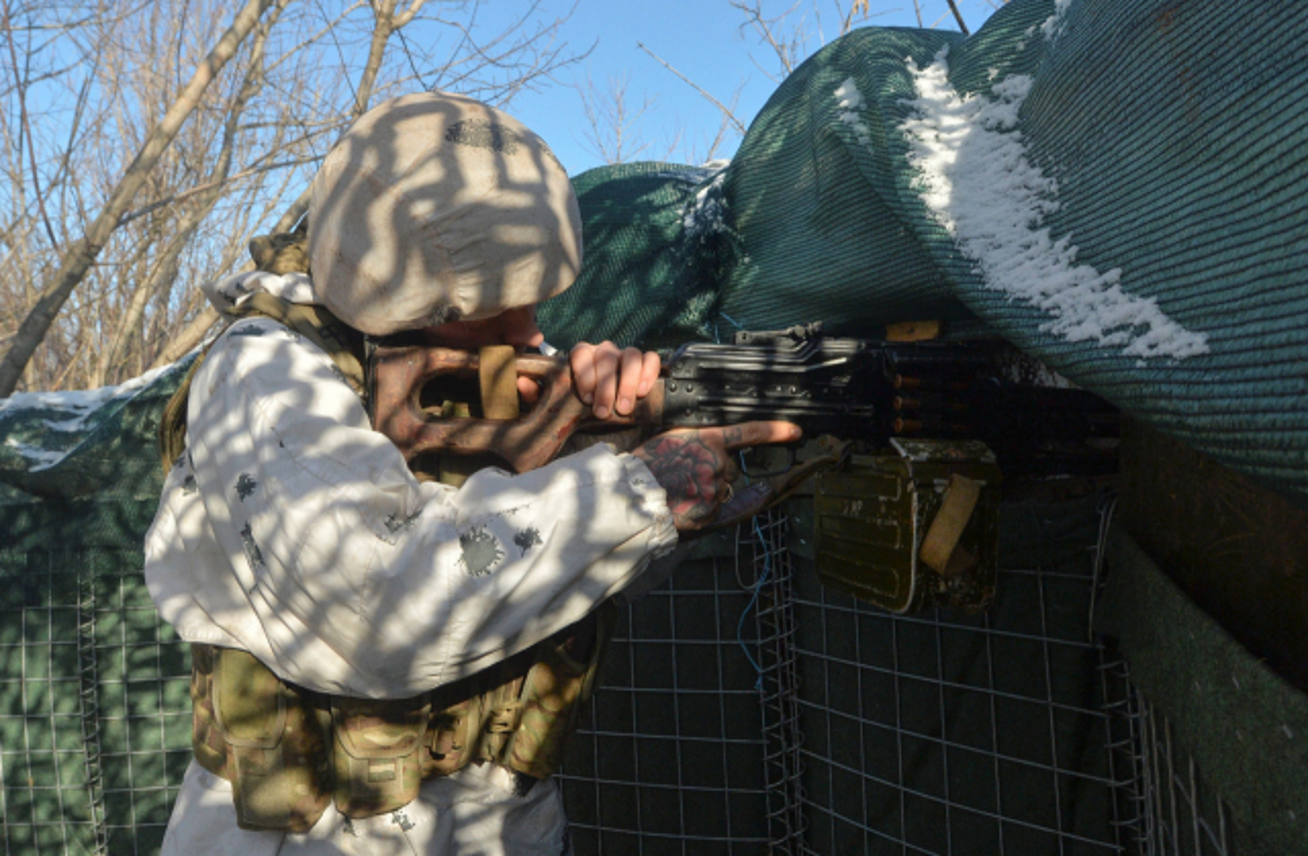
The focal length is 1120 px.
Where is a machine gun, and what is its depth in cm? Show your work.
Location: (810, 381)
Opposite edges: (368, 381), (1110, 466)
Size in the image = √((1110 − 368)² + (466 − 381)²) = 747 px
True size ≈ 83.7 cm
Depth = focal length × true size ÷ size in the image = 1120 × 83.7 ÷ 747 = 125.5 cm
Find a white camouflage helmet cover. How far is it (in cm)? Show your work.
Location: (440, 217)
Opposite edges: (309, 233), (575, 199)
Size in the image = √((575 − 309)² + (233 − 199)²) = 268 px
True size ≈ 25.6 cm
Depth = focal length × true size ÷ size in the image = 1120 × 25.6 ÷ 268 = 107.0 cm
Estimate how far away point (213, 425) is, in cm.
100.2
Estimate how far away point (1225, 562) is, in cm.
98.8
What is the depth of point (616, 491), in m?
0.987
